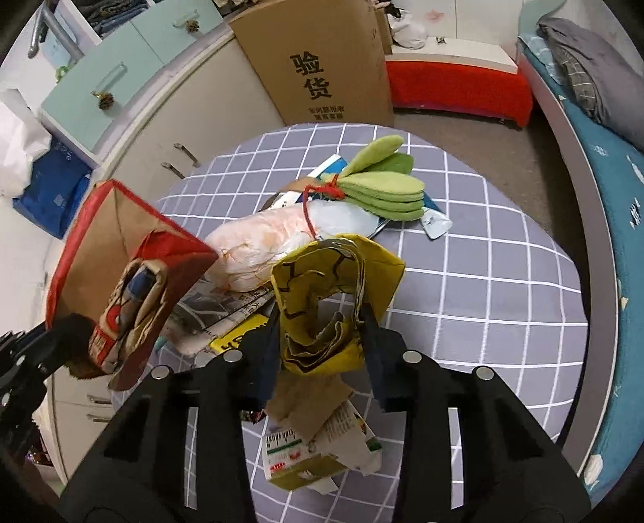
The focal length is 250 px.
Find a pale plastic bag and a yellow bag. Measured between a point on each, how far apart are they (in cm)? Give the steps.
Pale plastic bag: pixel (249, 244), depth ≈ 14.7 cm
Yellow bag: pixel (349, 264), depth ≈ 11.0 cm
Difference in the image plane ≈ 5.8 cm
Depth difference = 14.7 - 11.0 = 3.7 cm
Distance = √(difference in the image plane² + depth difference²) = √(5.8² + 3.7²) = 6.9 cm
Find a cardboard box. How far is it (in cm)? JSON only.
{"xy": [316, 55], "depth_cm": 65.6}
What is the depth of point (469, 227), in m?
0.181
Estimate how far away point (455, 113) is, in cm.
110.0
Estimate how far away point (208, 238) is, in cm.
14.8
